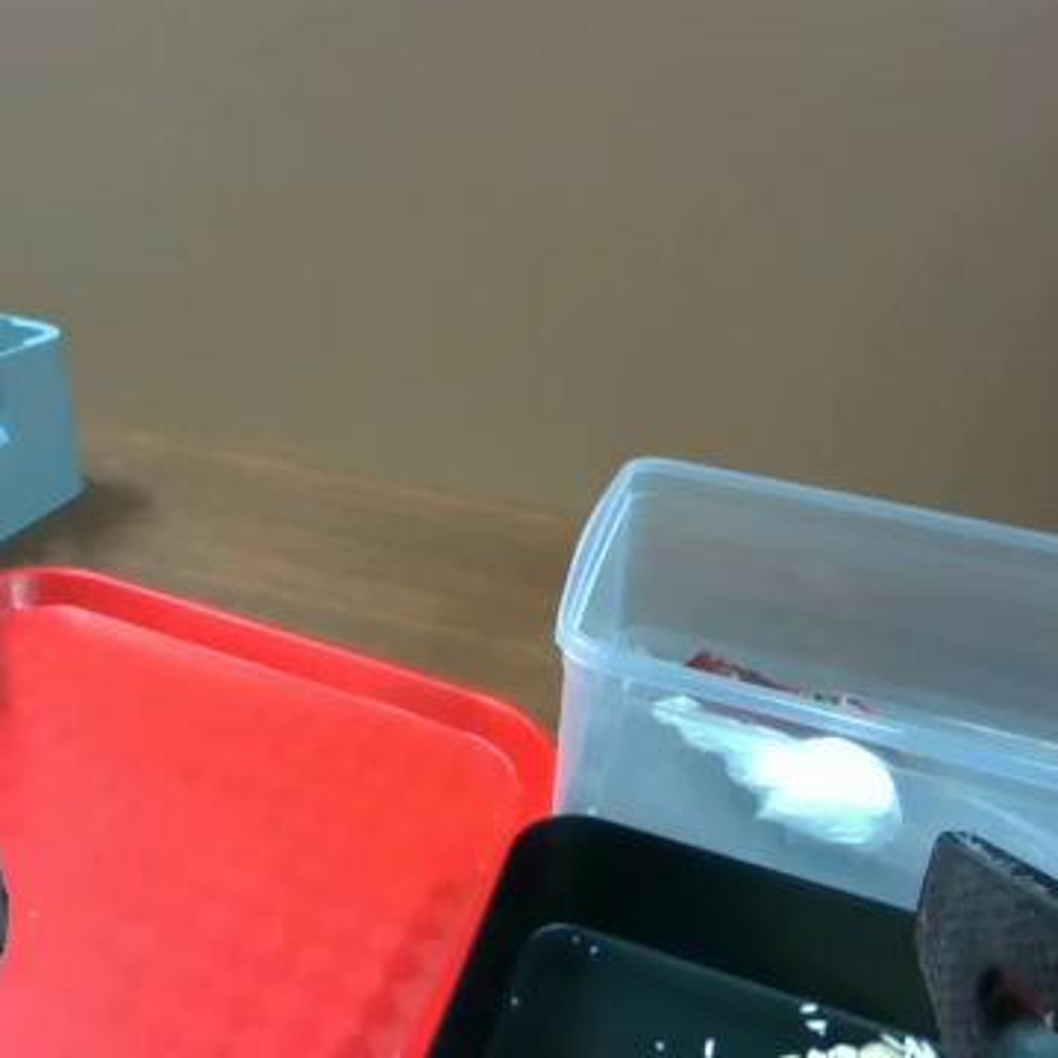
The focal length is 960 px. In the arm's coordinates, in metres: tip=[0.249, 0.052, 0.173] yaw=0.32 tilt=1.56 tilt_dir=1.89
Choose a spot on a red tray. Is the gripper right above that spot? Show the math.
Red tray: at (251, 797)
Spot straight below the gripper: below the image
Offset right in the image ≈ -0.064 m
Offset up in the image ≈ 0.214 m
Image right, in the arm's axes = (cos(yaw), sin(yaw)) = (cos(0.32), sin(0.32)) = (0.949, 0.315)
Image up, in the arm's axes = (-sin(yaw), cos(yaw)) = (-0.315, 0.949)
Move = offset right × image right + offset up × image up = -0.064 × (0.949, 0.315) + 0.214 × (-0.315, 0.949) = (-0.128, 0.183) m
New position = tip + move = (0.249, 0.052) + (-0.128, 0.183) = (0.121, 0.235) m
Distance to move = √((-0.128)² + 0.183²) = 0.223 m
Lined up (within 0.02 m)? 0.223 ≥ 0.02, so no
